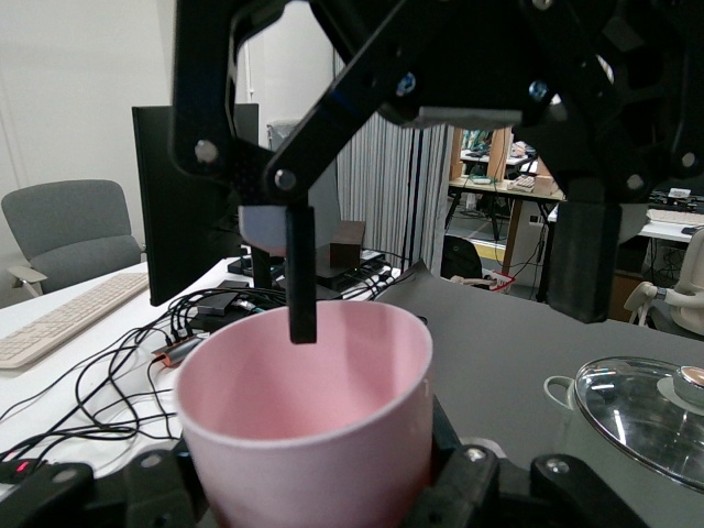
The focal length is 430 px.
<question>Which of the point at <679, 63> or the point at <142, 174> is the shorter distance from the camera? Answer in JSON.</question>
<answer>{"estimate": "point at <679, 63>"}</answer>
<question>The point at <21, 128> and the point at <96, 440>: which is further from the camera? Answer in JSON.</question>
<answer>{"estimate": "point at <21, 128>"}</answer>
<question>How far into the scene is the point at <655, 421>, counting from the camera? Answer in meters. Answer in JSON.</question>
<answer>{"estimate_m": 0.476}</answer>
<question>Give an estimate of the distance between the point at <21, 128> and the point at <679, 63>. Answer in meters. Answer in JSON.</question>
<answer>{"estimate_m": 2.420}</answer>
